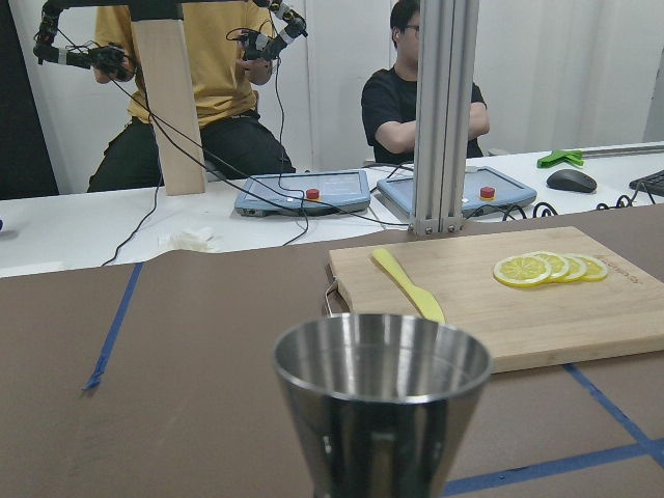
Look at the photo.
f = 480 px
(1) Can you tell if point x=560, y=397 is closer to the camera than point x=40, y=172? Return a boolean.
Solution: True
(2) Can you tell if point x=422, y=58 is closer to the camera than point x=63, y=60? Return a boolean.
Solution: True
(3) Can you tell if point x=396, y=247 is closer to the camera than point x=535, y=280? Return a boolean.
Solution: False
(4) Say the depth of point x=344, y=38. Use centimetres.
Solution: 236.0 cm, roughly.
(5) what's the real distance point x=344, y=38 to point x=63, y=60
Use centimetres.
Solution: Somewhere around 146.6 cm.
